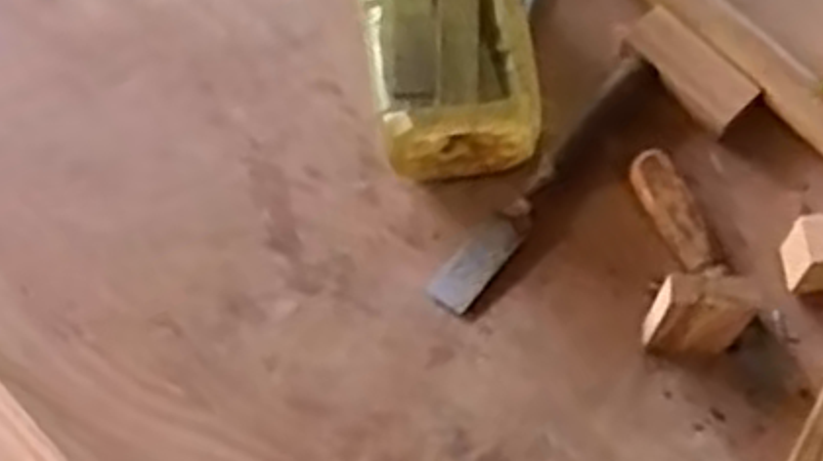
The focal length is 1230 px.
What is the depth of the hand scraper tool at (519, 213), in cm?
70.5
